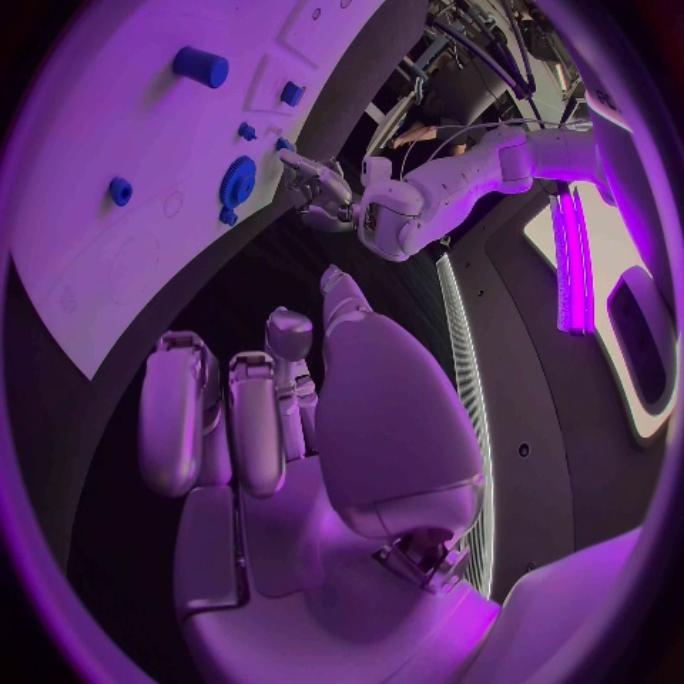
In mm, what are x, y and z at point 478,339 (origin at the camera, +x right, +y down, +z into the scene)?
(1338, -14, 1539)

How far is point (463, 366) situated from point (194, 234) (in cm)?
195.4

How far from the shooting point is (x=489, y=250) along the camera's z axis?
70.81 inches

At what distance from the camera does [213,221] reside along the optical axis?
0.706 feet

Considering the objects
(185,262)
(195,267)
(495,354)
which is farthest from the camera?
(495,354)

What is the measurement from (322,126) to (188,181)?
0.339 metres

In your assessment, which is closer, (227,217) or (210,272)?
(227,217)

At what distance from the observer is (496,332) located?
1.376m

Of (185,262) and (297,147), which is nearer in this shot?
(185,262)

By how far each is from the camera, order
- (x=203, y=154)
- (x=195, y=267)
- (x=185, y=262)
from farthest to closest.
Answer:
1. (x=195, y=267)
2. (x=185, y=262)
3. (x=203, y=154)

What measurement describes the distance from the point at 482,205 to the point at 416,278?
1566mm

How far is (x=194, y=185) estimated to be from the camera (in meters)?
0.143

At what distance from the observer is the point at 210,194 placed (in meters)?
0.176

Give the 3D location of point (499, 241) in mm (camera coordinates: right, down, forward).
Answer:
(1933, -955, 1686)

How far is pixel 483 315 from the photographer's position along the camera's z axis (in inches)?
62.20

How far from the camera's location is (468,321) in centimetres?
174.2

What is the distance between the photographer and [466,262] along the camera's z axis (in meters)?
2.107

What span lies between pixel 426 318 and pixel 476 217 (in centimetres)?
177.7

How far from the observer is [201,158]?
0.129 metres

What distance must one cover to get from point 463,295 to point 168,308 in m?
2.477

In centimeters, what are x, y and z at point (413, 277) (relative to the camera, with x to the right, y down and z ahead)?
(82.4, -55.3, 192.1)

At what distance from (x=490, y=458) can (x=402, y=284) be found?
53.89 inches

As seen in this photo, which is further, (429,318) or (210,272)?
(429,318)
